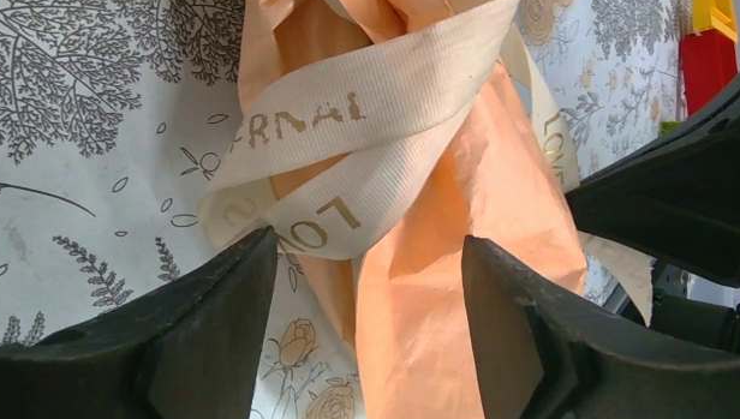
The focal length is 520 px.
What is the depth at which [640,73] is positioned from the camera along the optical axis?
423mm

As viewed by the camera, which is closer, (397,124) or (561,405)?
(561,405)

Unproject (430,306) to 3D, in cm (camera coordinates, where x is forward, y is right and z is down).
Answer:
(19.9, 2.3, 3.7)

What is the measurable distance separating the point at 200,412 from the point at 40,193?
0.091 m

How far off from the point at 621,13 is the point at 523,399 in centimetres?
38.6

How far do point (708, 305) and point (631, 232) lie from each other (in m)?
0.256

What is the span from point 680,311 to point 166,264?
1.362 feet

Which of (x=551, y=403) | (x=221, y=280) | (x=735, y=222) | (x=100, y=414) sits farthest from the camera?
(x=735, y=222)

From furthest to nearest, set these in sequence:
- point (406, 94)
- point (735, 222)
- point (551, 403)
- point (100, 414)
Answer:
1. point (735, 222)
2. point (406, 94)
3. point (551, 403)
4. point (100, 414)

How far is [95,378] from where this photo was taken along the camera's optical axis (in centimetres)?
5.6

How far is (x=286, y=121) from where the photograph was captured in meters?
0.138

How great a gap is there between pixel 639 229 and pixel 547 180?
0.067 metres

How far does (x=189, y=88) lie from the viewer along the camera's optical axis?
166 millimetres

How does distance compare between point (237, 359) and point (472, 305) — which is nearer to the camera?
point (237, 359)

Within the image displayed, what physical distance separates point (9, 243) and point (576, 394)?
0.466 ft

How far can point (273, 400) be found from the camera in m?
0.201

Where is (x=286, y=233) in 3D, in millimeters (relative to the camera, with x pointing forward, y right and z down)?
(153, -24, 7)

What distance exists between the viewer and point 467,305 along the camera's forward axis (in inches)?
5.85

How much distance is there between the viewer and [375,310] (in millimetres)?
179

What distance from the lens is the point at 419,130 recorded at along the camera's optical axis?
134mm

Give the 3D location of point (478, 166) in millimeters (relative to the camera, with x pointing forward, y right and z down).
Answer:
(168, 36, -14)

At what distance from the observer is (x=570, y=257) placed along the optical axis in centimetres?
20.9

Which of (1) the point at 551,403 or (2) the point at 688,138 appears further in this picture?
(2) the point at 688,138
